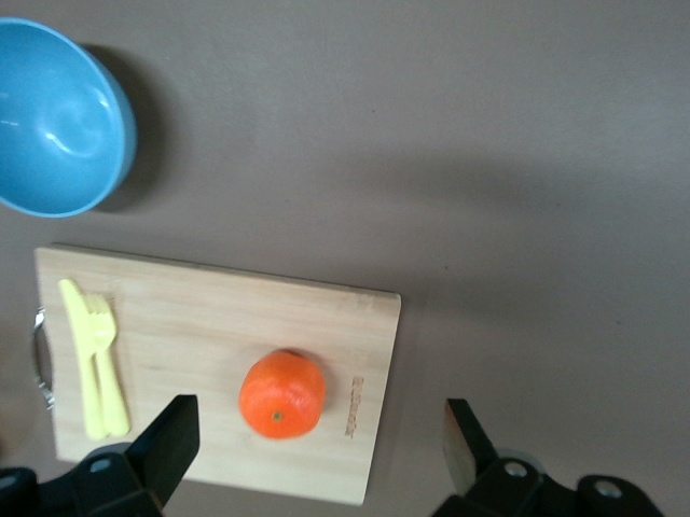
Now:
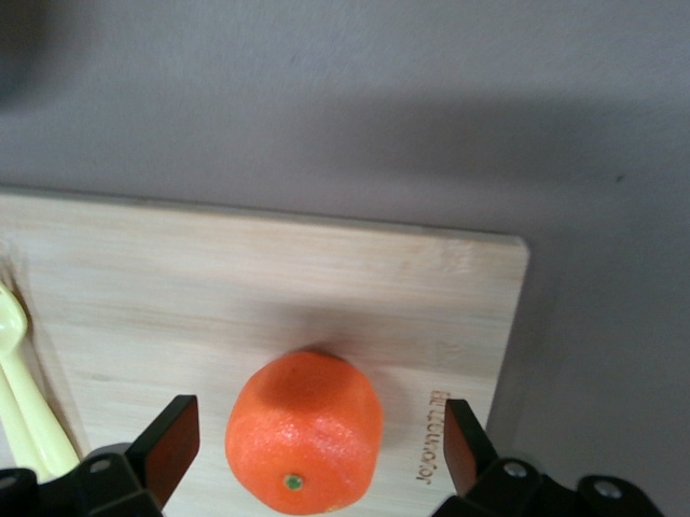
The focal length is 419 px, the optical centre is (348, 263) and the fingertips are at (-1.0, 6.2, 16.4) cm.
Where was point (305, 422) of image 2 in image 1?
[284, 385]
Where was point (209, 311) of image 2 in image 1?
[230, 328]
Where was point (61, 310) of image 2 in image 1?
[139, 325]
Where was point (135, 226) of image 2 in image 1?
[194, 279]
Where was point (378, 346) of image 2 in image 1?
[324, 350]
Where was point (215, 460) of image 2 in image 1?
[221, 423]
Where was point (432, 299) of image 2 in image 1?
[353, 325]
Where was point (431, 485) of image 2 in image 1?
[353, 439]
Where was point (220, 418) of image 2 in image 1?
[227, 394]
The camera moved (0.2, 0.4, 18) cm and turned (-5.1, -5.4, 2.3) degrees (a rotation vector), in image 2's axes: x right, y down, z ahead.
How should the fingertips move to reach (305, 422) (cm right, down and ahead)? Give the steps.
In image 1: (284, 385)
Lens distortion: small
Corrected for the turn = (284, 385) rotated by (5.1, 5.4, -2.3) degrees = (329, 346)
Disparity in y = 346 - 422 = -76 px
Pixels from centre = 346 - 263 = 83 px
Depth = (focal length × move down - pixels from centre × move ahead) / disparity = (419 × 0.4 - 83 × 18) / (-76) = (167.6 - 1494) / (-76) = -1326.4 / (-76) = 17.5 cm
Right of the camera = (x - centre x) × depth / focal length = (305 - 348) × 17.5 / 419 = -1.8 cm
Down from the camera = (y - centre y) × depth / focal length = (422 - 263) × 17.5 / 419 = 6.6 cm
Offset = (right, down, depth) - fingertips = (-1.8, 6.6, 17.5) - (-1.0, 6.2, 16.4) = (-0.8, 0.4, 1.1) cm
Between the fingers? maybe
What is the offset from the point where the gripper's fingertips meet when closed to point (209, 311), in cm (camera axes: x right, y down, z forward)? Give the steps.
In image 1: (230, 328)
Lens distortion: small
Corrected for the turn = (230, 328) rotated by (5.1, 5.4, -2.3) degrees = (274, 293)
Disparity in x = 274 - 209 = 65 px
Pixels from centre = 274 - 348 = -74 px
Depth = (focal length × move right - pixels from centre × move ahead) / disparity = (419 × 0.2 - (-74) × 18) / 65 = (83.8 - (-1332)) / 65 = 1415.8 / 65 = 21.8 cm
Right of the camera = (x - centre x) × depth / focal length = (209 - 348) × 21.8 / 419 = -7.2 cm
Down from the camera = (y - centre y) × depth / focal length = (311 - 263) × 21.8 / 419 = 2.5 cm
Offset = (right, down, depth) - fingertips = (-7.2, 2.5, 21.8) - (-1.0, 6.2, 16.4) = (-6.2, -3.7, 5.4) cm
Between the fingers? no
